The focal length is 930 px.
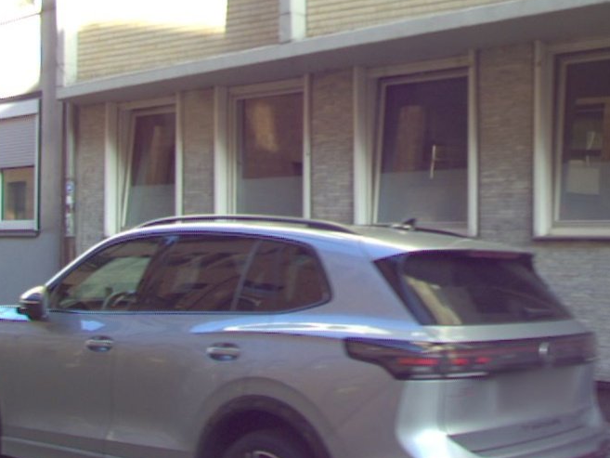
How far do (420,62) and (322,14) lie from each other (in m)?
0.94

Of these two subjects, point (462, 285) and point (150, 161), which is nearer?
point (462, 285)

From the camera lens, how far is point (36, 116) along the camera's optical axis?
11.6 m

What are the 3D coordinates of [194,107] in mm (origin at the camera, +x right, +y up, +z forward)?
(-1132, 1238, 9716)

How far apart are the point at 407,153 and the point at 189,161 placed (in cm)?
246

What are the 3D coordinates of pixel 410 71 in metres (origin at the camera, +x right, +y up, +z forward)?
(0.94, 1.36, 8.11)

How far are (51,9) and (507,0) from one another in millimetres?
6496

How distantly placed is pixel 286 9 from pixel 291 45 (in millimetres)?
346

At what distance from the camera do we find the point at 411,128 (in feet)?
27.9

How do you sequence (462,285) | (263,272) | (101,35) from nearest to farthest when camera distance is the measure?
(462,285) → (263,272) → (101,35)

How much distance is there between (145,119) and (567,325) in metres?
7.59

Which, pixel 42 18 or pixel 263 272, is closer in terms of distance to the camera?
pixel 263 272

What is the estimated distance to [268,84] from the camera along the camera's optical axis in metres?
9.14

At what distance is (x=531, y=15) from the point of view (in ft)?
21.4

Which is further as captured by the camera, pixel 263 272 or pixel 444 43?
pixel 444 43

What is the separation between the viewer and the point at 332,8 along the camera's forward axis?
802 cm

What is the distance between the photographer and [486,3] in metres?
6.80

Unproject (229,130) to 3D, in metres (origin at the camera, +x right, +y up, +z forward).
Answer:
(-0.76, 0.98, 9.55)

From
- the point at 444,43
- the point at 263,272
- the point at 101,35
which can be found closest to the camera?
the point at 263,272

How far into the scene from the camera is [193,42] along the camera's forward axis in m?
9.58

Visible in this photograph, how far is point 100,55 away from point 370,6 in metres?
3.86

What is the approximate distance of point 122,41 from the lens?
1016 cm

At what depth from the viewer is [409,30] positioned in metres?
7.14
